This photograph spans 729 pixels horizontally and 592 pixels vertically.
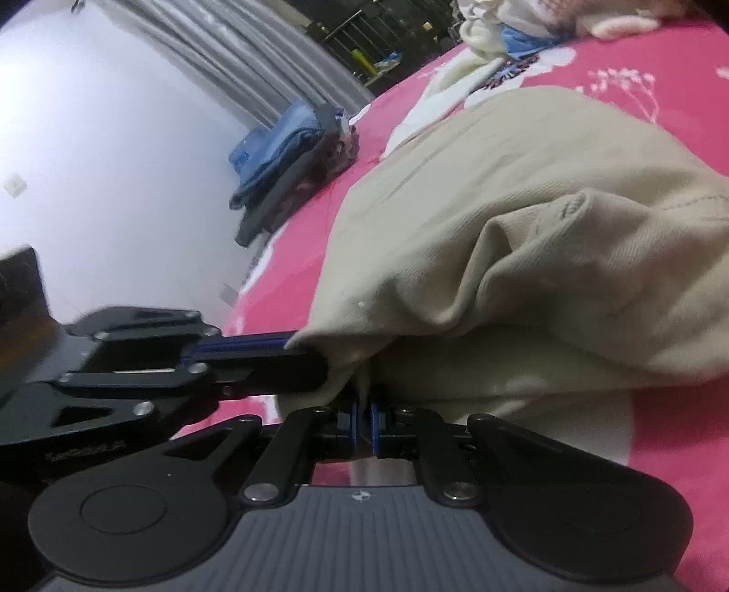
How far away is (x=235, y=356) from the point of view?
11.7 cm

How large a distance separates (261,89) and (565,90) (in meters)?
1.817

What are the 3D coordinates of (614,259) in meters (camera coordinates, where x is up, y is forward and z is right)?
(0.014, 0.069, 0.065)

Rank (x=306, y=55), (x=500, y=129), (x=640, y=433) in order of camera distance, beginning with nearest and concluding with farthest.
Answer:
(x=640, y=433) < (x=500, y=129) < (x=306, y=55)

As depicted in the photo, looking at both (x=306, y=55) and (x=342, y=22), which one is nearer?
(x=306, y=55)

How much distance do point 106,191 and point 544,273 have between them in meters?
1.550

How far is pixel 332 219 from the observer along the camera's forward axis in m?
0.431

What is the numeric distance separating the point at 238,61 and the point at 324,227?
1.653 m

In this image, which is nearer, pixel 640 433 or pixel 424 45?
pixel 640 433

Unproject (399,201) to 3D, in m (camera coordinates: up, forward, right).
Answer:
(0.065, 0.192, 0.022)

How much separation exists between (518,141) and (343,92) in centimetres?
172.8

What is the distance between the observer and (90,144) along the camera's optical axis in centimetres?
100.7

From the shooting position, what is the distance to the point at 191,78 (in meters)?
1.472

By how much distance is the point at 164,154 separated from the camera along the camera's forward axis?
134.2cm

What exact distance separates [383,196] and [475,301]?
0.144 meters

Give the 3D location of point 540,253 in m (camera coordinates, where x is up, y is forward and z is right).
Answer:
(0.015, 0.075, 0.044)

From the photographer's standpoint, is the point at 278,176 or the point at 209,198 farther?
the point at 209,198

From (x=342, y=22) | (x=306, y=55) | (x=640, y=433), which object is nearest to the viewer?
(x=640, y=433)

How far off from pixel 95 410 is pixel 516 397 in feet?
0.464

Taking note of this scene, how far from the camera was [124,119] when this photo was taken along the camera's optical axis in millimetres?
1165

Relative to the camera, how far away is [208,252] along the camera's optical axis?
1404 mm

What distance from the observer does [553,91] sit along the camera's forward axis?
17.4 centimetres

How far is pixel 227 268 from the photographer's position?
1.458m
